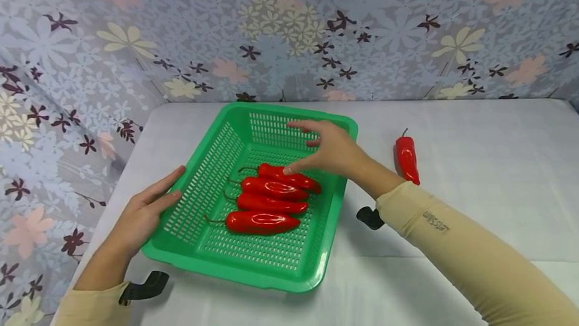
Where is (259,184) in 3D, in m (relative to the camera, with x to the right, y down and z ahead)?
(-0.054, 0.044, 0.559)

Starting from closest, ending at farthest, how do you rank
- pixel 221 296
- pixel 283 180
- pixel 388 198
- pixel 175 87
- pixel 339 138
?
1. pixel 388 198
2. pixel 339 138
3. pixel 221 296
4. pixel 283 180
5. pixel 175 87

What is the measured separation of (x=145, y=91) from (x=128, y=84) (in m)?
0.04

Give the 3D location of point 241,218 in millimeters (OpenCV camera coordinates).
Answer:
(-82, 104, 516)

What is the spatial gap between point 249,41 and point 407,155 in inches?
15.20

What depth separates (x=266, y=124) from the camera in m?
0.61

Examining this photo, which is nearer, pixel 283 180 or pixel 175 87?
pixel 283 180

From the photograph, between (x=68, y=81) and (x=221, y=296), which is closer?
(x=221, y=296)

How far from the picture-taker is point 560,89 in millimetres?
656

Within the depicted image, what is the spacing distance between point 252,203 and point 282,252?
0.11 meters

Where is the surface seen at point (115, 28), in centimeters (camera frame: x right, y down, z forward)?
(-31.4, -26.9, 56.9)

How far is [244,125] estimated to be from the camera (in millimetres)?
627

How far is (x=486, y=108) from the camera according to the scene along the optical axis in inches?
26.99

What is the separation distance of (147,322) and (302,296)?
0.780 feet

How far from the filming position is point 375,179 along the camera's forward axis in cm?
37.1

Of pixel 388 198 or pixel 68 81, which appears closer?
pixel 388 198

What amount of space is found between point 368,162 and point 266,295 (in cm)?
28.7

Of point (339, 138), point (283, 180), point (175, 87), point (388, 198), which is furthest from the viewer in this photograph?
point (175, 87)

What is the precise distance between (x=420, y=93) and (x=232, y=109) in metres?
0.44

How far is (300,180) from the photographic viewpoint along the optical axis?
560mm

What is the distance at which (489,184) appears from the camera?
21.78 inches

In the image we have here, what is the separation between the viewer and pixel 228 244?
0.54m

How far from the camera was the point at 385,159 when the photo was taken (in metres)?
0.62
